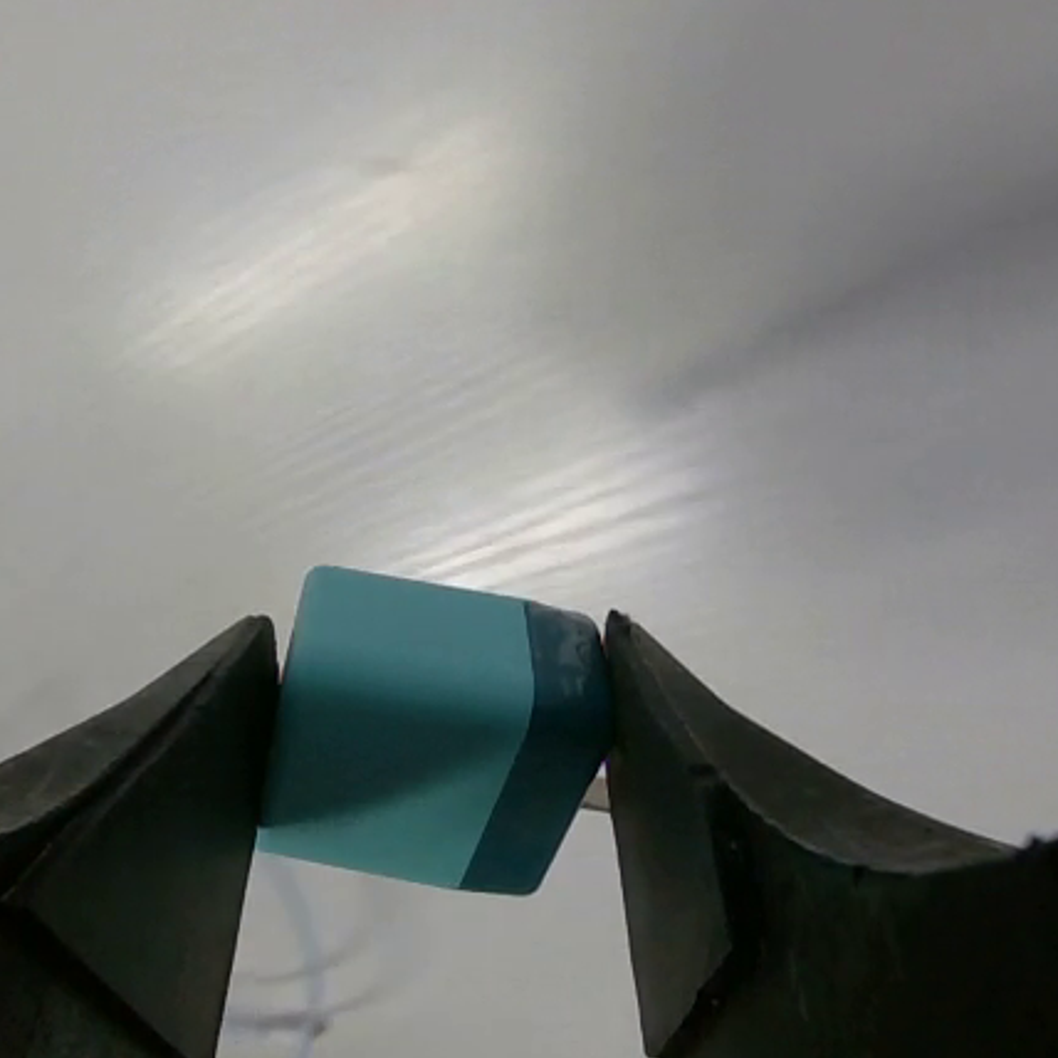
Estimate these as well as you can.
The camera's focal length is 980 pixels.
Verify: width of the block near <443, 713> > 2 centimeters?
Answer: yes
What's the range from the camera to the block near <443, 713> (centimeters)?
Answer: 13.0
